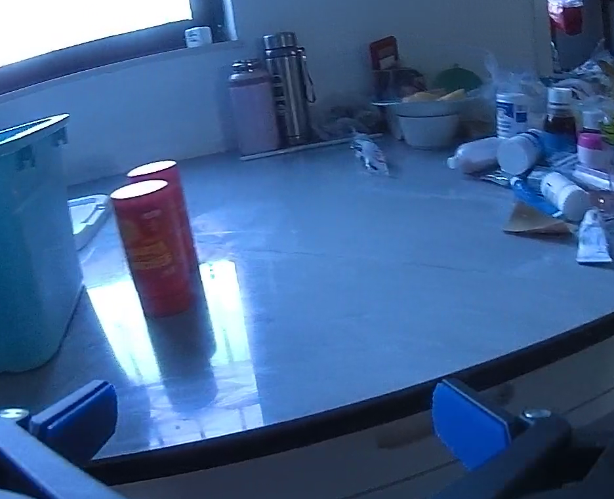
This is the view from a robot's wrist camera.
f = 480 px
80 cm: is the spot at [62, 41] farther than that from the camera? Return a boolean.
True
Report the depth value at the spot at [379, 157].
Roughly 74.4 cm.
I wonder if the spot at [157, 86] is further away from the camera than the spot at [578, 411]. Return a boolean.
True
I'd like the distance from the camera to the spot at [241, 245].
Roughly 52.9 cm.
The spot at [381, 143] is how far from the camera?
Roughly 92.6 cm.
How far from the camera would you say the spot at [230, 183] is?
Roughly 78.9 cm.
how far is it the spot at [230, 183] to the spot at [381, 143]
Roughly 31.7 cm.
